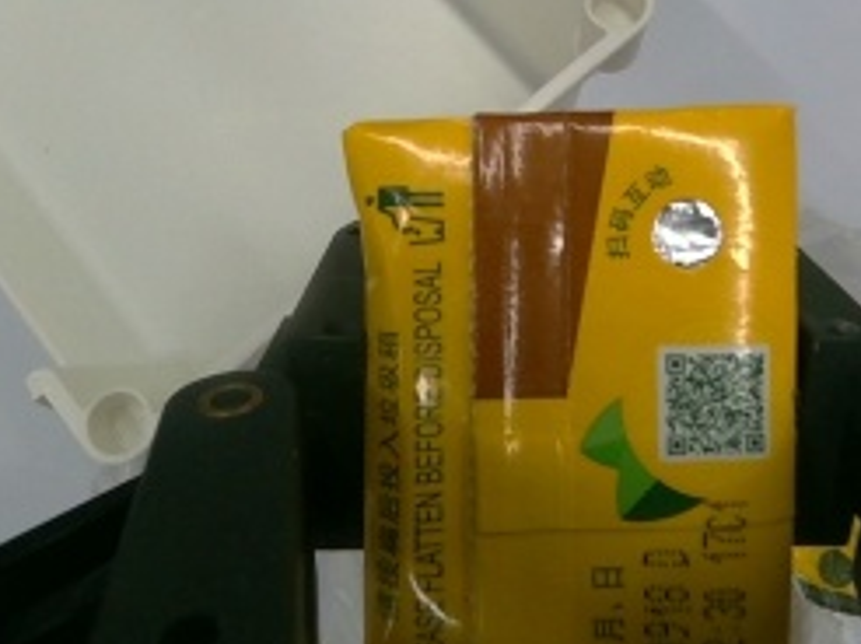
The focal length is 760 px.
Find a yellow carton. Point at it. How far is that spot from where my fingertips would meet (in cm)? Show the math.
Where the fingertips would meet: pixel (569, 292), depth ≈ 11.2 cm
Yellow carton: pixel (575, 407), depth ≈ 7.5 cm
Ahead = object depth − fingertip depth = 7.5 − 11.2 = -3.7 cm
Right of the fingertips ≈ -0.2 cm
Down from the fingertips ≈ 0.9 cm
Total distance = √(ahead² + right² + down²) = √((-3.7)² + (-0.2)² + 0.9²) = 3.8 cm
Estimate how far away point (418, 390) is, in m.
0.08
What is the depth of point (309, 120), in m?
0.29
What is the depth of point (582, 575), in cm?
7.5
